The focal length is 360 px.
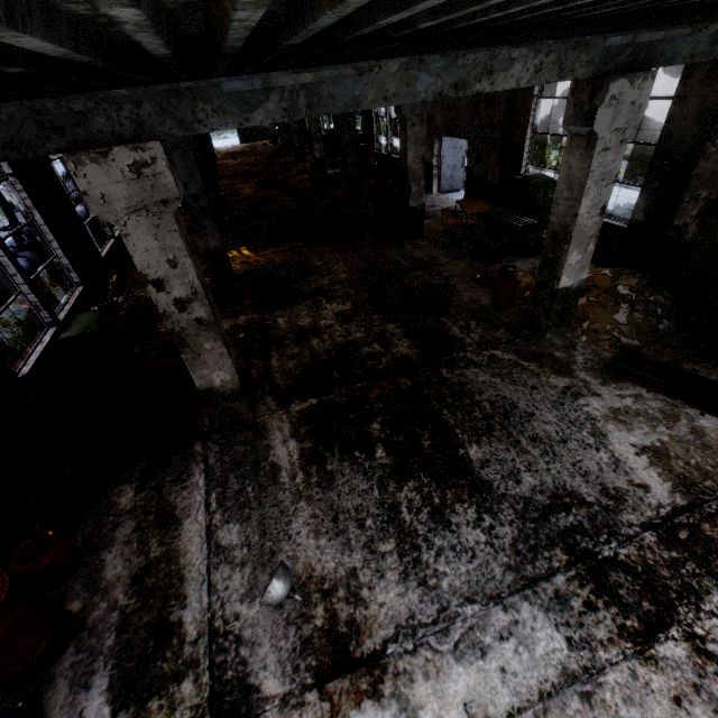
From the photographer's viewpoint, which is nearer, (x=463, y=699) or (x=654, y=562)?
(x=463, y=699)

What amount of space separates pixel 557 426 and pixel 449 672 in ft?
11.1

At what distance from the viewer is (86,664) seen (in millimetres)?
3484

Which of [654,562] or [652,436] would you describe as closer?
[654,562]

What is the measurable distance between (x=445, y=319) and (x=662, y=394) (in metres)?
3.79

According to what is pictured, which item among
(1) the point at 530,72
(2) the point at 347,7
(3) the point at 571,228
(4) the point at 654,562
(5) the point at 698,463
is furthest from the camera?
(3) the point at 571,228

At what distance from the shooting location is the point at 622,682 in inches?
119

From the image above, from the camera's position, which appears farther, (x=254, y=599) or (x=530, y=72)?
(x=530, y=72)

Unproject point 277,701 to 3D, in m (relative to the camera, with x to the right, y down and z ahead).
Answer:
(-0.71, 3.00, 3.14)

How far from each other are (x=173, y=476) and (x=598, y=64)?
769 cm

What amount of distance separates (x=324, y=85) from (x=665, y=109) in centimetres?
1929

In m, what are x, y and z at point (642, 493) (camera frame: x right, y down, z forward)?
(3.38, 1.60, 4.28)

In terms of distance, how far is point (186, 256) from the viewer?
3971 millimetres

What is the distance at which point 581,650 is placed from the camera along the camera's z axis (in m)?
3.21

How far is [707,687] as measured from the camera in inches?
116

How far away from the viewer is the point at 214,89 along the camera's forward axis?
3.25 m

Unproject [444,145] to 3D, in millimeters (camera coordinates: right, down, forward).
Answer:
(3465, -8627, 14492)

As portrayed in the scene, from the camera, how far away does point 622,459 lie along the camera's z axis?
4.66 meters

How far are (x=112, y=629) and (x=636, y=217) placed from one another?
1116cm

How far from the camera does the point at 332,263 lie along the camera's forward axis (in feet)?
35.0

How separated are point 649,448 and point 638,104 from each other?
453cm

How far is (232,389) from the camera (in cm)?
515

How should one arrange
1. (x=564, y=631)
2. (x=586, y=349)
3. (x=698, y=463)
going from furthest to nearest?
(x=586, y=349)
(x=698, y=463)
(x=564, y=631)
